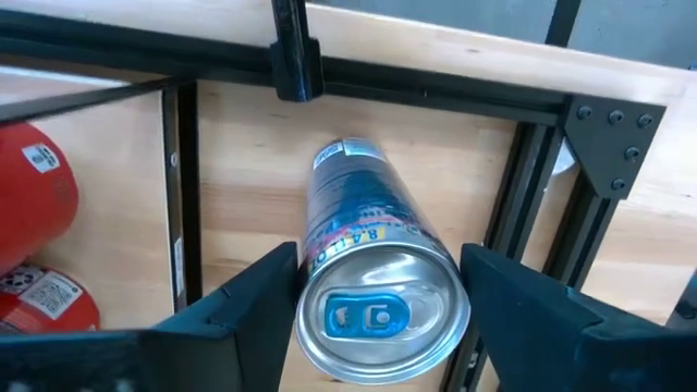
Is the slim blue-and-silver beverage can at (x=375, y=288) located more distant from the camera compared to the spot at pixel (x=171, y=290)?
no
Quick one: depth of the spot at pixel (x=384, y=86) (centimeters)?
19.0 centimeters
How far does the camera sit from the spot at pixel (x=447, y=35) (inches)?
7.9 inches
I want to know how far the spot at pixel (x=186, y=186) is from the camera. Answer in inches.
8.4 inches
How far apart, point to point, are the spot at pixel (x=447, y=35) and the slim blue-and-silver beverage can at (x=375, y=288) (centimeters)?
16.4 centimeters
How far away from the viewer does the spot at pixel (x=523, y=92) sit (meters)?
0.199 meters
